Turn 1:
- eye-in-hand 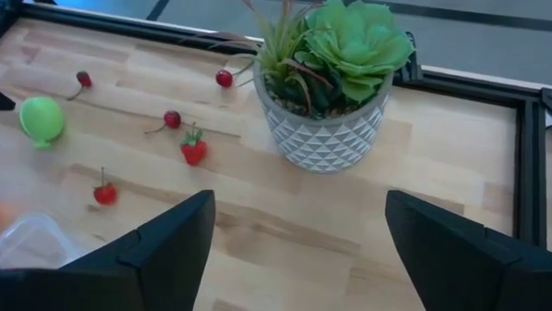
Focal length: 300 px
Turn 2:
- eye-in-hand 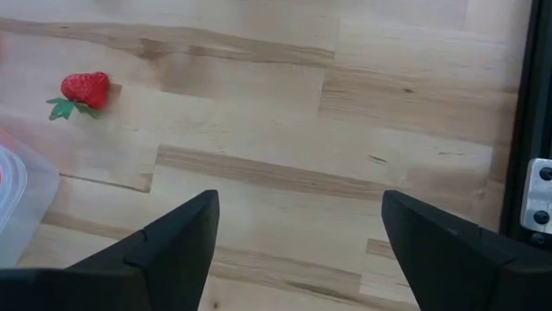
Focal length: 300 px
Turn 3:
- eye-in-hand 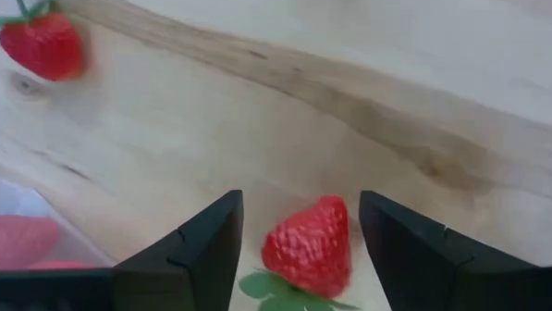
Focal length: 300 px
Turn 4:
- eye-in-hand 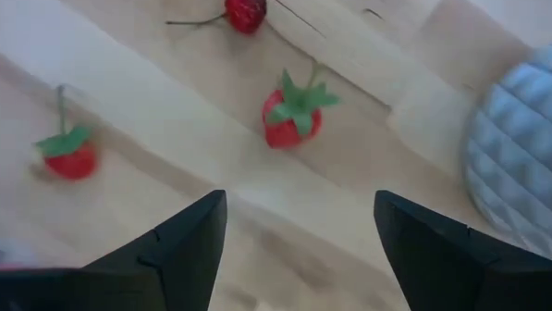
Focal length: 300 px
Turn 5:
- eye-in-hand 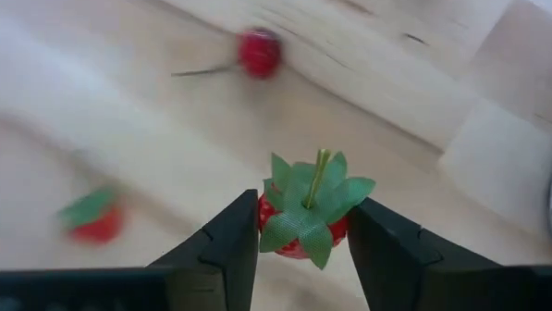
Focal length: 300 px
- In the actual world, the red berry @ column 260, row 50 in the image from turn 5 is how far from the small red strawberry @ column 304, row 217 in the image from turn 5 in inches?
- ~3.0 in
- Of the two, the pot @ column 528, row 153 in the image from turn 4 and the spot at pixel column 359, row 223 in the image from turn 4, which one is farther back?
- The spot at pixel column 359, row 223 in the image from turn 4
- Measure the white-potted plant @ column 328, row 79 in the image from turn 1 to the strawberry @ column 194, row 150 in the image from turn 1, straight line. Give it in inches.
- ~8.0 in
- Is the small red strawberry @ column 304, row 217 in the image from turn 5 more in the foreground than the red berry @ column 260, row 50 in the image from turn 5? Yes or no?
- Yes
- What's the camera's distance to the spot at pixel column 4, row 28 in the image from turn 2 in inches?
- ~10.9 in
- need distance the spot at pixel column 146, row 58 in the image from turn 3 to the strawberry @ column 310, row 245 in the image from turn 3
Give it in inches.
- ~3.7 in
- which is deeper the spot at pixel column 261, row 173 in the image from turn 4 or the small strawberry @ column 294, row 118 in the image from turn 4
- The spot at pixel column 261, row 173 in the image from turn 4
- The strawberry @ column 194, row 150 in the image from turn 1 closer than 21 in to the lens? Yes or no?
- Yes
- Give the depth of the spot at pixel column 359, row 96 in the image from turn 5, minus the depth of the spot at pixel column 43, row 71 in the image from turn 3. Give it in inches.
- 1.3 in
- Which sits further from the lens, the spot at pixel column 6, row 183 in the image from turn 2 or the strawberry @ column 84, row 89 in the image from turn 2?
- The strawberry @ column 84, row 89 in the image from turn 2
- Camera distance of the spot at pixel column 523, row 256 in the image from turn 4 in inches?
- ~2.4 in
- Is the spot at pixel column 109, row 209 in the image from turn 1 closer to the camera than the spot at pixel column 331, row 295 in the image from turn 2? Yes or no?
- No
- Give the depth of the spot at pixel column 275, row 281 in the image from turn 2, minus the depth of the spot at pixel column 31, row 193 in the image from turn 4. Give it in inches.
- 2.3 in
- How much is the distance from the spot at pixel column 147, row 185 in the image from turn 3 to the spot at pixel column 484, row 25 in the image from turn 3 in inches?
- ~5.5 in
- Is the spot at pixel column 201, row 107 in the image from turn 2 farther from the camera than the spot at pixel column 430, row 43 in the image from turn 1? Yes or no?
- No
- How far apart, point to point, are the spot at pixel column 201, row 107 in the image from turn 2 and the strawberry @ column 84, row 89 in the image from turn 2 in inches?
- ~3.7 in
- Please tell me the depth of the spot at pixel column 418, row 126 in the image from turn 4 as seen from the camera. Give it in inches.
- ~7.0 in
